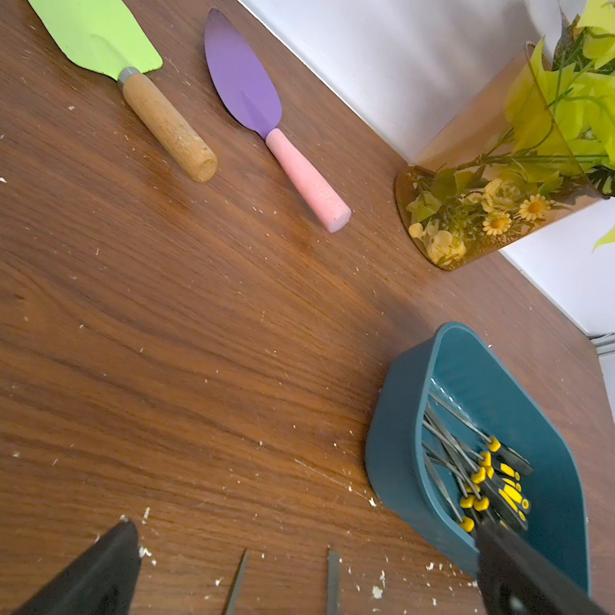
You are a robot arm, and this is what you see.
The approach depth from the fingertips to the teal storage box at (396, 452) is about twelve centimetres.
For the fingers to line up with the teal storage box at (396, 452), the hand should shift seven centimetres to the right.
